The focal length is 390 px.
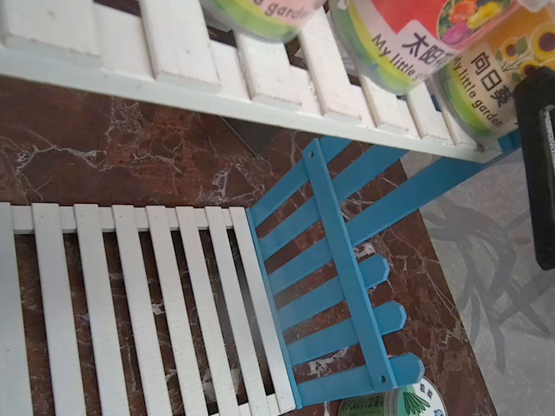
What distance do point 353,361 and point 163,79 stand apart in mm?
433

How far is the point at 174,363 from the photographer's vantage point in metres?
0.34

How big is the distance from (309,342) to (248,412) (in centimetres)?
8.4

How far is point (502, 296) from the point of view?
65.6cm

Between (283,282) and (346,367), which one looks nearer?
(283,282)

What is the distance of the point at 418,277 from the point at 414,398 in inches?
10.69

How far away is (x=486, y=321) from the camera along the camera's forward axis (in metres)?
0.67

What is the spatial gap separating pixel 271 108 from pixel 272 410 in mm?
311

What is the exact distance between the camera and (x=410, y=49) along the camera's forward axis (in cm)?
16.0

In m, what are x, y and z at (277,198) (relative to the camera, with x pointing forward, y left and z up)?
(0.410, -0.001, 0.006)

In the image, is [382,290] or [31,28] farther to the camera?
[382,290]

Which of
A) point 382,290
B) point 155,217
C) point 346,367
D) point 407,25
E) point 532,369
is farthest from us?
point 532,369

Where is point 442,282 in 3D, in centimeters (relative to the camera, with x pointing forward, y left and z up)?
(65.5, -28.2, -12.3)

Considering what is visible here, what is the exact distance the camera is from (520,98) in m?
0.18

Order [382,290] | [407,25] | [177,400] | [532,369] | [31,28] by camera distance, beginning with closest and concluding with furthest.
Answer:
1. [31,28]
2. [407,25]
3. [177,400]
4. [382,290]
5. [532,369]

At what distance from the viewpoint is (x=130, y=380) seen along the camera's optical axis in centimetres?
31.5

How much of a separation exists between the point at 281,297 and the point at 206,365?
0.405 feet

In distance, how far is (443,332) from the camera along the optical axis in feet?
1.95

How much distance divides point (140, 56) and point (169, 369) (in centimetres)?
29.1

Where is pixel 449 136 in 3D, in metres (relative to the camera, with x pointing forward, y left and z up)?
(0.204, -0.088, 0.033)

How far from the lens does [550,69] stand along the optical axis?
7.01 inches

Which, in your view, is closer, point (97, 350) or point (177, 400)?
point (97, 350)

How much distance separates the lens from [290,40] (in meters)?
0.15
